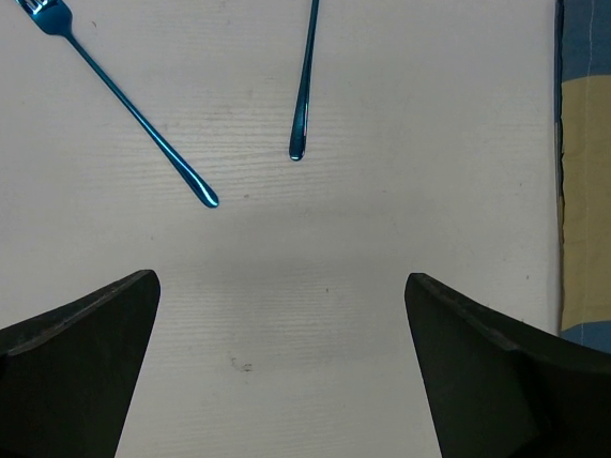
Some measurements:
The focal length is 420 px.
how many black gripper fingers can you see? two fingers
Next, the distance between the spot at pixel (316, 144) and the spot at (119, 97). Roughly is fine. around 14 cm
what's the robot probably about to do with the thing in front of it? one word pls grasping
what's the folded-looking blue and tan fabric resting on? It's resting on the pale tabletop.
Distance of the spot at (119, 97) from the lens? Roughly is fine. around 29 cm
